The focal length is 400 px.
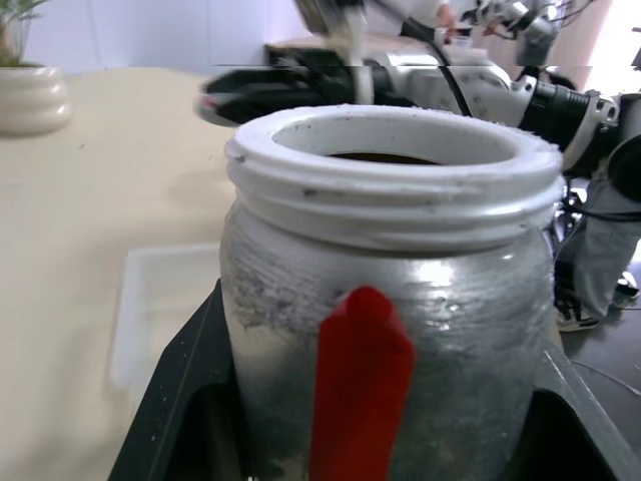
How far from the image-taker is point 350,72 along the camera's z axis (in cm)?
28.0

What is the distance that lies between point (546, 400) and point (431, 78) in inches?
11.33

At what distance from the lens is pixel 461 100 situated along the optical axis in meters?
0.303

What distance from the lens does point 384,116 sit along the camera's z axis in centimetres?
7.1

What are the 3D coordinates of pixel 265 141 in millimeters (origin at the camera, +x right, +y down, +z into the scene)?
(-9, -16, 62)

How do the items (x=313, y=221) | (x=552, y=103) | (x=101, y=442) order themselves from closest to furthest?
(x=313, y=221) < (x=101, y=442) < (x=552, y=103)

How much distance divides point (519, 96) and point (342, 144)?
282mm

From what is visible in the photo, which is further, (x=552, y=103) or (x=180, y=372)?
(x=552, y=103)

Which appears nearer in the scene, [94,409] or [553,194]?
[553,194]

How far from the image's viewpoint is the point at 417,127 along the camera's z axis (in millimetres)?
71

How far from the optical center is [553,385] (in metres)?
0.062

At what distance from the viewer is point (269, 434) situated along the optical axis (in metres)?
0.060

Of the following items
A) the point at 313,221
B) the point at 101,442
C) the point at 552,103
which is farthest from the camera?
the point at 552,103

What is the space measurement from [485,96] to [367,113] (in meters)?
0.271

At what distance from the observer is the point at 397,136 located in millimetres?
72

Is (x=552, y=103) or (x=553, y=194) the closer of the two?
(x=553, y=194)

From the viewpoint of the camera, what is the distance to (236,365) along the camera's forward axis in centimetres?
6.2

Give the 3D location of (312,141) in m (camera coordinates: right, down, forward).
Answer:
(-0.001, -0.018, 0.070)

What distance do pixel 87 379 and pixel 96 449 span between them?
0.042m

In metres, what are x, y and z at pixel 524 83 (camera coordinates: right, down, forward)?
(0.155, -0.120, 0.297)

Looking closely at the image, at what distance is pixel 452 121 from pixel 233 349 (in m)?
0.053

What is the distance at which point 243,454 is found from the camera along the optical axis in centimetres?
6.3

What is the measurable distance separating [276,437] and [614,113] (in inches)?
13.76
